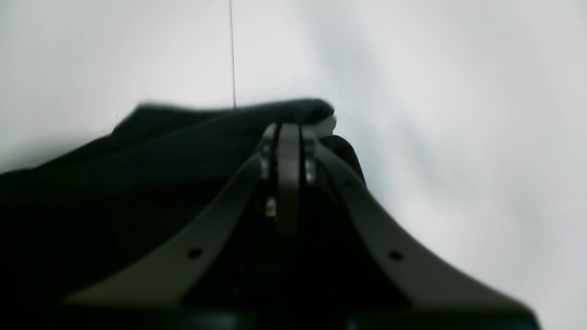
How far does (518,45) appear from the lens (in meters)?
0.226

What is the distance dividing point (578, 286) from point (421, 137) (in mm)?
181

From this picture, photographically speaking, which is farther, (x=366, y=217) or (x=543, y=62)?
(x=543, y=62)

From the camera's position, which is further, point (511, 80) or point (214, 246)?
point (511, 80)

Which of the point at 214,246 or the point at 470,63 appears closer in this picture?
the point at 214,246

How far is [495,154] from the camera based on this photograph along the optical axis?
22.1 cm

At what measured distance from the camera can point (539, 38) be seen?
225mm

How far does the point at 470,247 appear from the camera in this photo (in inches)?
8.62

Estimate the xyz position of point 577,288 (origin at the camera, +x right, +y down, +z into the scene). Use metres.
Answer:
(0.241, 0.105, 0.208)

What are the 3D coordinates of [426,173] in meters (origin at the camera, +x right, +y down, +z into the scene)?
(0.120, 0.008, 0.226)

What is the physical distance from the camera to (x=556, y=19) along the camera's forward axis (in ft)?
0.737

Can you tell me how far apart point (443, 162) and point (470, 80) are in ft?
0.261

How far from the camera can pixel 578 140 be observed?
214 mm

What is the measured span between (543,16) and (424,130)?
152 mm

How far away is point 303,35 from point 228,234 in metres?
0.235

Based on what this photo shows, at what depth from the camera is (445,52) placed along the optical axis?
0.758 ft

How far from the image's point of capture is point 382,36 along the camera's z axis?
0.782ft
